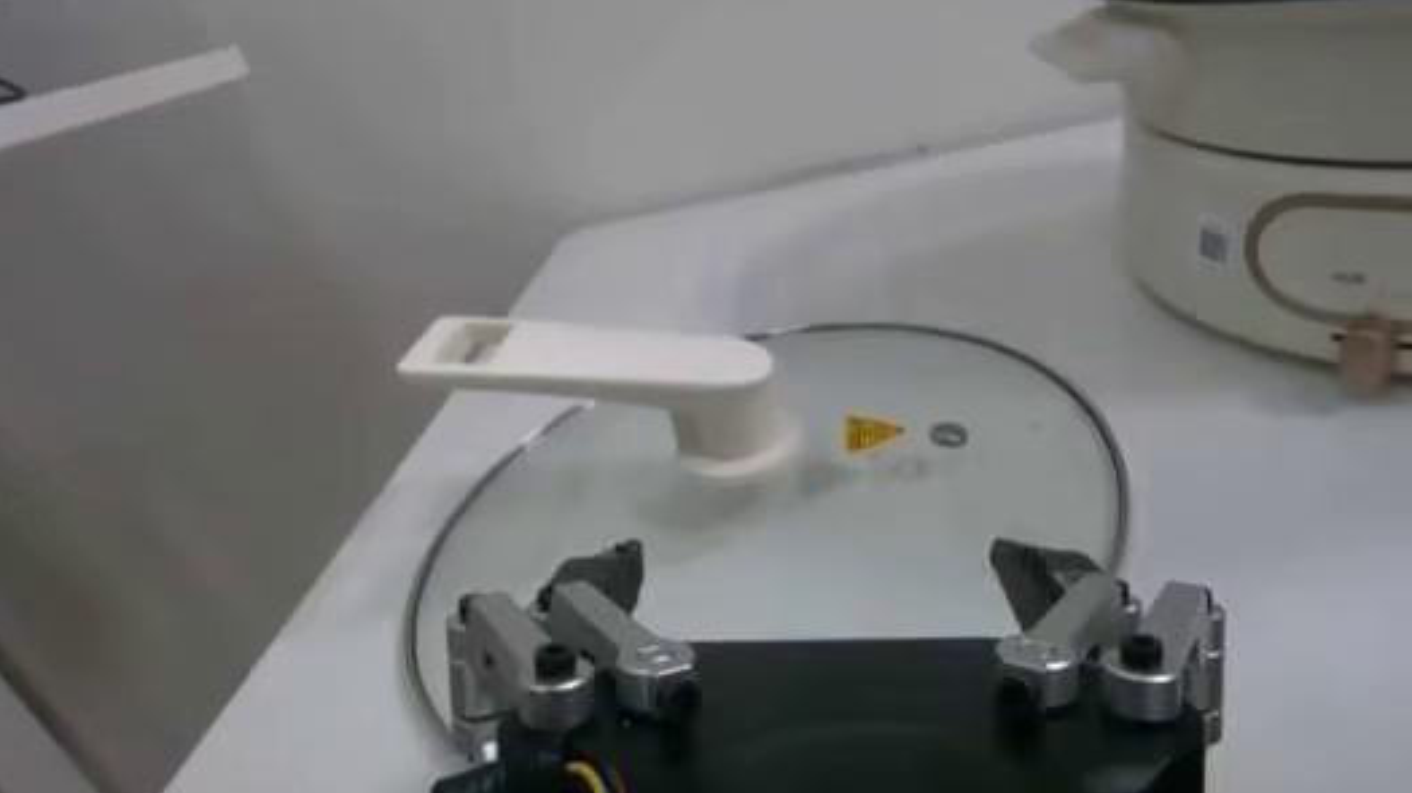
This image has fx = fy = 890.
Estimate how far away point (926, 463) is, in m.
0.354
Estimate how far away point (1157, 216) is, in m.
0.400
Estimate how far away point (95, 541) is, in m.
0.980
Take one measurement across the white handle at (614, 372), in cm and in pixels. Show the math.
Real size ≈ 15.3 cm
Endpoints: (445, 317), (798, 432)
Apparent size = √((798 - 445)² + (432 - 317)²) = 371 px
